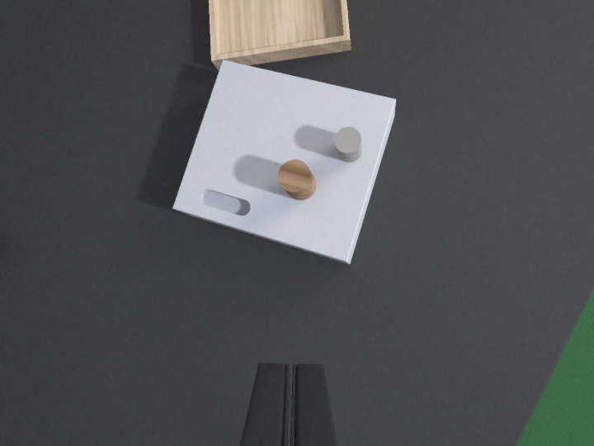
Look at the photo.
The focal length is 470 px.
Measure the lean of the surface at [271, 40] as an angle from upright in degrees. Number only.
90

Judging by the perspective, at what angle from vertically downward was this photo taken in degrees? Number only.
13

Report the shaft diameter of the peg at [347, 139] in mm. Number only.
15

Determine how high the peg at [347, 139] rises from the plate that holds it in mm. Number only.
19

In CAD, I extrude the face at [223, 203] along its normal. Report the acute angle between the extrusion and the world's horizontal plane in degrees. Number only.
90

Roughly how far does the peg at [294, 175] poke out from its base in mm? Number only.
23

